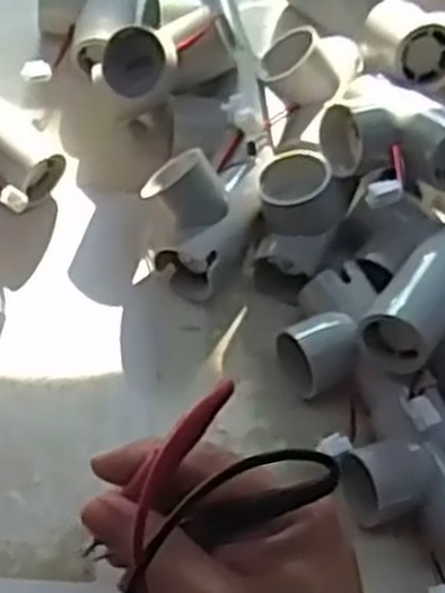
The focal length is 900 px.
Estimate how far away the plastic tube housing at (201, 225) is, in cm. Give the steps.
Opposite edges: (200, 149), (200, 301)
Real size ~ 7.6 cm
Size in the image = 301 - 149 = 152 px
Depth = focal length * real size / size in the image = 900 * 7.6 / 152 = 45.0 cm
